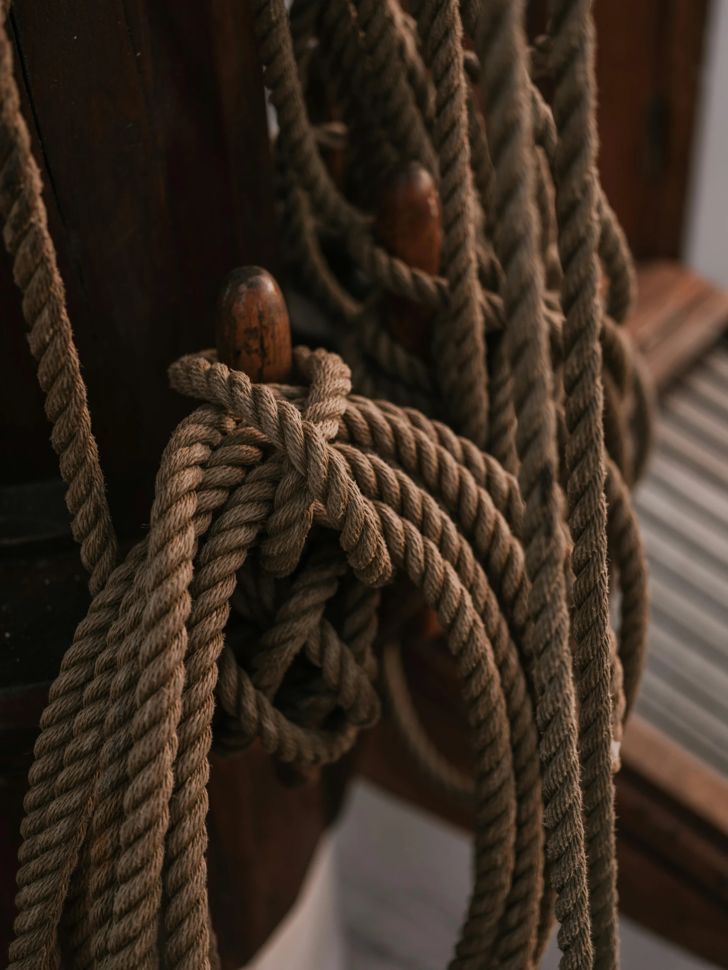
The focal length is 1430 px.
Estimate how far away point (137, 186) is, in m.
0.906
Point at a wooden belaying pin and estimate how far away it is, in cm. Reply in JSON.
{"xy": [411, 247], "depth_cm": 97.5}
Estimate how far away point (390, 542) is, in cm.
83.5
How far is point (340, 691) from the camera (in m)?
0.877
